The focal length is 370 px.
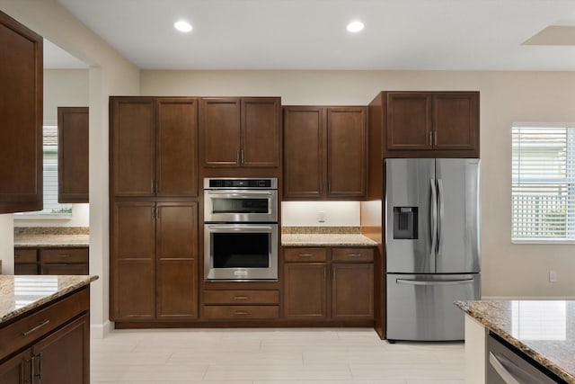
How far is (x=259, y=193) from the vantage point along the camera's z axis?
3.77 metres

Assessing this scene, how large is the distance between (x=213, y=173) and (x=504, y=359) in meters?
3.01

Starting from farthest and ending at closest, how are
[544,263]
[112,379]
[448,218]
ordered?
[544,263]
[448,218]
[112,379]

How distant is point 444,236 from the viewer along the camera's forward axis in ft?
11.3

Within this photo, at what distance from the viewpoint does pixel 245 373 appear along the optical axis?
291 cm

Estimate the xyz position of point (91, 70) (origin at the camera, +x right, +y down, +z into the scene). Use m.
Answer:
(-1.91, -1.18, 3.60)

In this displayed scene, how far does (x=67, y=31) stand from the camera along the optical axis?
3.03m

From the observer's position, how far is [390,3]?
2.86m

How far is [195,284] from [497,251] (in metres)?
3.54

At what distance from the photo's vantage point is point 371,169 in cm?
393

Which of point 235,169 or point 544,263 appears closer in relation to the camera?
point 235,169

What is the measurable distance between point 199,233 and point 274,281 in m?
0.91

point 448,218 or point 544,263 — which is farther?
point 544,263

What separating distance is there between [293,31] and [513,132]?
2988 millimetres

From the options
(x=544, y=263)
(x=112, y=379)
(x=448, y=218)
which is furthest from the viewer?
(x=544, y=263)

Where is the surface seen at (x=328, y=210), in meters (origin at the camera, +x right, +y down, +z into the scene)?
(0.49, 0.23, 4.45)

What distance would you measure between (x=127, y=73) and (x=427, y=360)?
4.17 meters

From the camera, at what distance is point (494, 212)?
4.47 m

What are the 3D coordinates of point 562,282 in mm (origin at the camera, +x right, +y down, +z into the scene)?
(3307, 1090, 4457)

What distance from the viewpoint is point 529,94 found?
4.47 meters

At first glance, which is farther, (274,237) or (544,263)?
(544,263)

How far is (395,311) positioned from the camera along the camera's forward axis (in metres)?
3.49

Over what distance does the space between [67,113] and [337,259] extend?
3.21m
